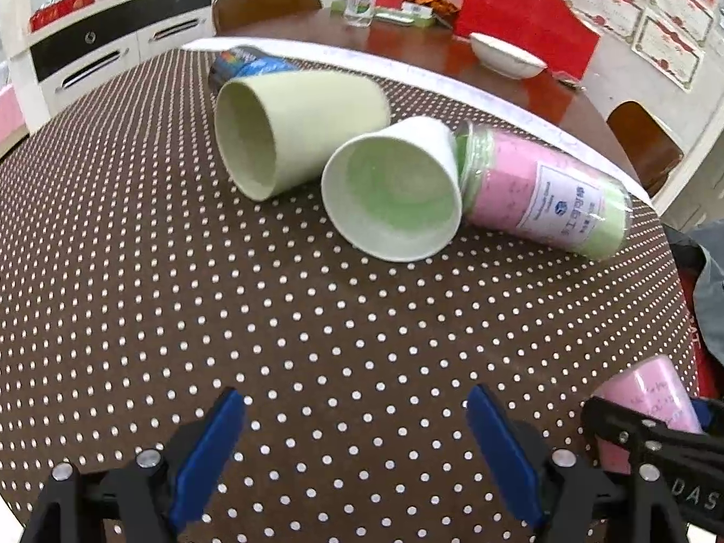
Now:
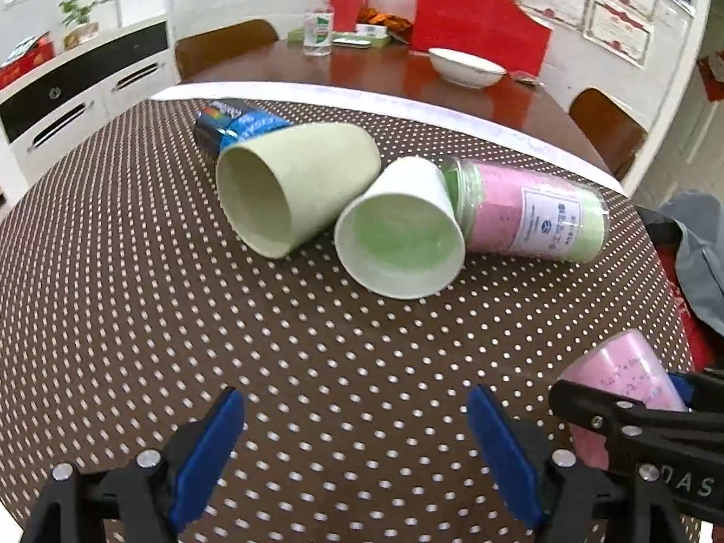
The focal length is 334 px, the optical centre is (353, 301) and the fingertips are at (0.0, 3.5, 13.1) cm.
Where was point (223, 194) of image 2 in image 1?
[220, 134]
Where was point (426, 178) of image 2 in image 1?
[432, 134]
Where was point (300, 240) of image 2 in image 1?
[287, 182]
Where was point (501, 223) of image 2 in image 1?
[510, 196]
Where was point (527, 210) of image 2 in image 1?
[540, 185]
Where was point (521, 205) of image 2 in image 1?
[535, 179]
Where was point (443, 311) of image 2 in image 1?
[432, 280]
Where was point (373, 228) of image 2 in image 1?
[366, 180]
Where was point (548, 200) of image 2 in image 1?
[566, 180]
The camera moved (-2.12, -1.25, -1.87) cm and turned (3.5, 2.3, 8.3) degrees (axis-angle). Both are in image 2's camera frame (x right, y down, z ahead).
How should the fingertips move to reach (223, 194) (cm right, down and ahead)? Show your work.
Same point in image 1: (220, 134)
Lens distortion: too large to triangulate
Depth by eye ≈ 21.5 cm
Right of the camera ≈ -9.2 cm
Down from the camera ≈ -7.6 cm
From the fingertips = (right, down, depth) − fingertips = (-9.2, -7.6, 21.5) − (0.0, 3.5, 13.1) = (-9.2, -11.1, 8.4) cm
Between the fingers? no
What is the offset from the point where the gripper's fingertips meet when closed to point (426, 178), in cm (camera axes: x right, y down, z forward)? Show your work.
Same point in image 1: (432, 134)
Lens distortion: noticeable, but triangulation still works here
Corrected for the turn = (432, 134) rotated by (-3.5, -2.3, -8.3) degrees = (393, 152)
Shift in x = 393 − 426 = -33 px
Pixels from centre = 393 − 353 = 40 px
Depth = (focal length × move right − pixels from centre × move ahead) ÷ shift = (334 × (-2.12) − 40 × (-1.87)) ÷ (-33) = (-708.08 − (-74.8)) ÷ (-33) = -633.28 ÷ (-33) = 19.2 cm
Right of the camera ≈ 4.5 cm
Down from the camera ≈ -7.6 cm
From the fingertips = (right, down, depth) − fingertips = (4.5, -7.6, 19.2) − (0.0, 3.5, 13.1) = (4.5, -11.1, 6.1) cm
Between the fingers? no
